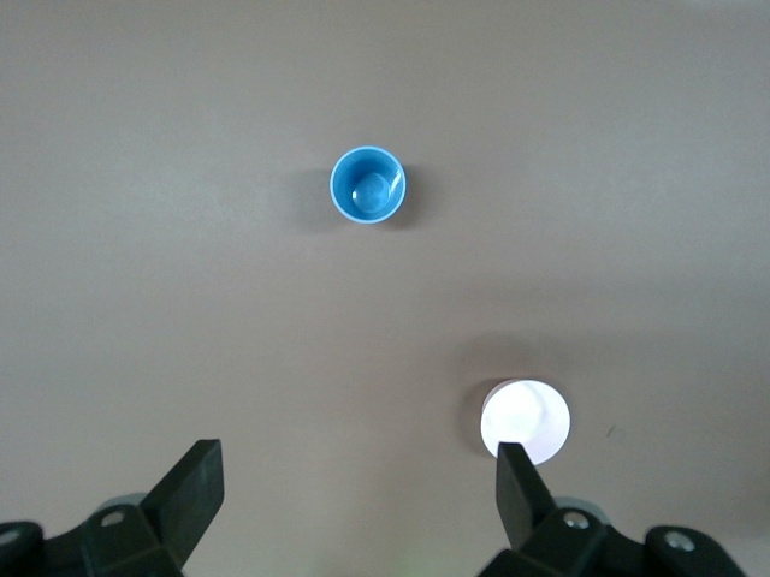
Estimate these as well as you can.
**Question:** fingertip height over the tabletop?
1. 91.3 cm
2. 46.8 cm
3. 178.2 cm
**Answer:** 2. 46.8 cm

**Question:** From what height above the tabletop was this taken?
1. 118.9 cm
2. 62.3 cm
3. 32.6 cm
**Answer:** 2. 62.3 cm

